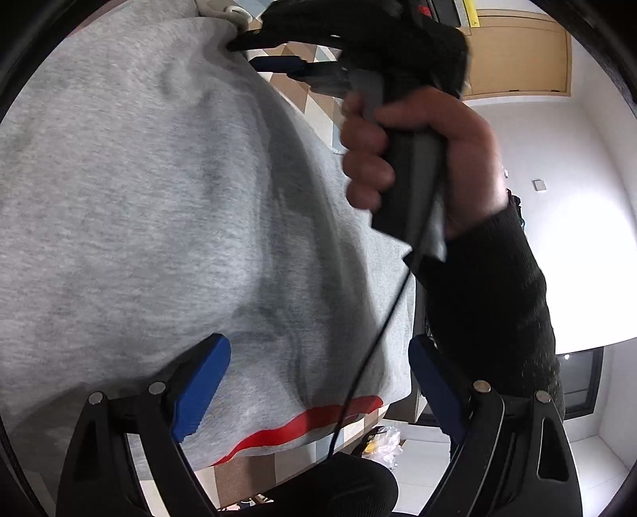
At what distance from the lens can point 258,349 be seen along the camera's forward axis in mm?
128

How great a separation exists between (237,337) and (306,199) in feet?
0.323

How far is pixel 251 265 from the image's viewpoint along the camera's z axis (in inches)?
4.89

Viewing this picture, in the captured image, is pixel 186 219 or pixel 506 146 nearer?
pixel 186 219

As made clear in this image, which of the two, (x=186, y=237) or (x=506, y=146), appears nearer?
(x=186, y=237)

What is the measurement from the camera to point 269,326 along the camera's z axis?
0.444 ft

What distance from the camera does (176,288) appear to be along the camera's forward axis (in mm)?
91

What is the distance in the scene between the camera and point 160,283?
8.5 cm

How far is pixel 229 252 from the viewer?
0.112 m

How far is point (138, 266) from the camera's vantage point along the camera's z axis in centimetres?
7.8

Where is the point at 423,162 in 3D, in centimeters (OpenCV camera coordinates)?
(5.2, -5.5, 10.4)

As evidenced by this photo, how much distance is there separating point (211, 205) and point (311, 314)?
94 millimetres

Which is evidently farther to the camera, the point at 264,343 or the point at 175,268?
the point at 264,343

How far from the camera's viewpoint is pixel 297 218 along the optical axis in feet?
0.503

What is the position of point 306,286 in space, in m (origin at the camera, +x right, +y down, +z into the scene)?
(-0.008, 0.008, 0.159)

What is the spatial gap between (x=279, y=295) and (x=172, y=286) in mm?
65

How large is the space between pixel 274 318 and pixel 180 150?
0.104 metres
